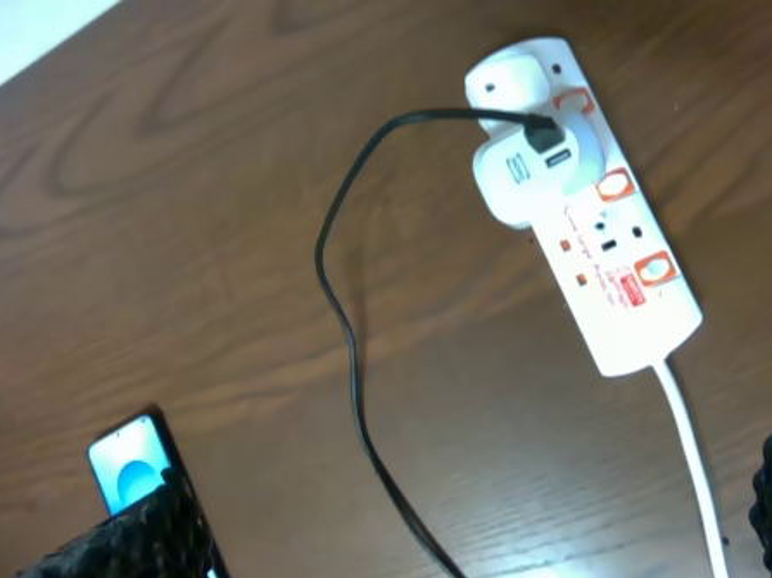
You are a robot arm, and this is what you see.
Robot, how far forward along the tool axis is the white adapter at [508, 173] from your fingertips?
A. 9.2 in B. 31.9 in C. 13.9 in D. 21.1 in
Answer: A
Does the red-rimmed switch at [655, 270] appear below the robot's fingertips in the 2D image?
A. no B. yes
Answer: A
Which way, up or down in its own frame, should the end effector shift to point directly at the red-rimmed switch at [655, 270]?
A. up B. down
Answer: B
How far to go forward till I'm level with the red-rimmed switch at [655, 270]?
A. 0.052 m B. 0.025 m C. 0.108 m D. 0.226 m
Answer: D
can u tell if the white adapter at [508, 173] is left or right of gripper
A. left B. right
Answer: B
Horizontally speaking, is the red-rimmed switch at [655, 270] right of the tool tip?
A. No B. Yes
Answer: B
